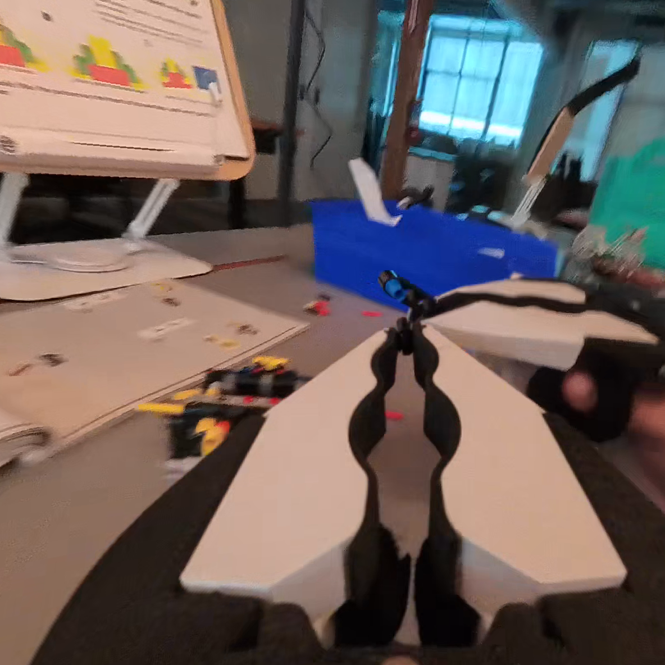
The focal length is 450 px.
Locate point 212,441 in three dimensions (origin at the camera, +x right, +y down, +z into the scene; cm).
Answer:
(-5.8, 5.9, 24.4)

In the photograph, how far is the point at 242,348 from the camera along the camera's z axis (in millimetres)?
431

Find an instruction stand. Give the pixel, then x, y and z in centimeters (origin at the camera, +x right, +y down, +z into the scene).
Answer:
[47, 7], at (-23.3, -27.2, 46.5)

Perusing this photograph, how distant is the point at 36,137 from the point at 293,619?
1.609 feet

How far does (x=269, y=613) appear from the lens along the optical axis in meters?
0.060

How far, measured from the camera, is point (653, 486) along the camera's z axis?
0.667 feet

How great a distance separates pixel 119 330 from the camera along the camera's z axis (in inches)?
17.16

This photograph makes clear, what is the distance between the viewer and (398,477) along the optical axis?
11.18 inches

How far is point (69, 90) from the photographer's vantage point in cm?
46.8

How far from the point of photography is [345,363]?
113mm

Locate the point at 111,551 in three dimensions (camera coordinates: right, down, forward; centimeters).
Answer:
(-3.2, 3.4, 7.2)

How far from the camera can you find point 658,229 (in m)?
1.117
